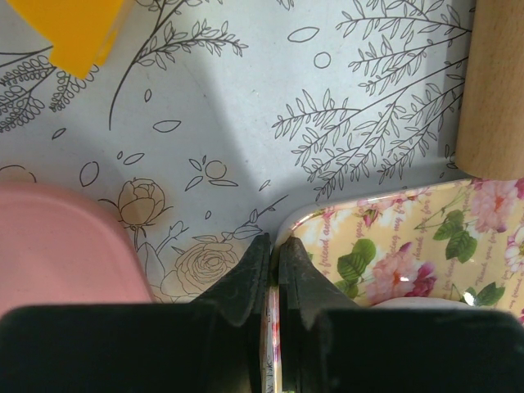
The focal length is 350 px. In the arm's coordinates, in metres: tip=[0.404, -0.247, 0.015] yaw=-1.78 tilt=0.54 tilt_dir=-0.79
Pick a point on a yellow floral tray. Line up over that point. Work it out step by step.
Yellow floral tray: pixel (477, 241)
Going straight down, the gripper lands at: (276, 242)
Error right in the image: about 0.113 m
Error up in the image: about -0.020 m
Image right, in the arm's axes = (cos(yaw), sin(yaw)) = (cos(-1.78), sin(-1.78)) = (-0.208, -0.978)
Image up, in the arm's axes = (-sin(yaw), cos(yaw)) = (0.978, -0.208)
Move = error right * image right + error up * image up = 0.113 * (-0.208, -0.978) + (-0.020) * (0.978, -0.208) = (-0.043, -0.106) m
Target = tip + move = (0.404, -0.247) + (-0.043, -0.106) = (0.361, -0.353) m
Length of the move = sqrt((-0.043)^2 + (-0.106)^2) = 0.114 m
Lined up to begin with (within 0.02 m)? 0.114 >= 0.02, so no
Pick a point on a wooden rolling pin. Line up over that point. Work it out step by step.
Wooden rolling pin: pixel (523, 29)
Going straight down, the gripper lands at: (276, 242)
Error right in the image: about 0.079 m
Error up in the image: about 0.082 m
Image right, in the arm's axes = (cos(yaw), sin(yaw)) = (cos(-1.78), sin(-1.78)) = (-0.208, -0.978)
Image up, in the arm's axes = (-sin(yaw), cos(yaw)) = (0.978, -0.208)
Move = error right * image right + error up * image up = 0.079 * (-0.208, -0.978) + 0.082 * (0.978, -0.208) = (0.064, -0.094) m
Target = tip + move = (0.404, -0.247) + (0.064, -0.094) = (0.468, -0.341) m
Length of the move = sqrt(0.064^2 + (-0.094)^2) = 0.114 m
Lined up to begin with (within 0.02 m)? 0.114 >= 0.02, so no
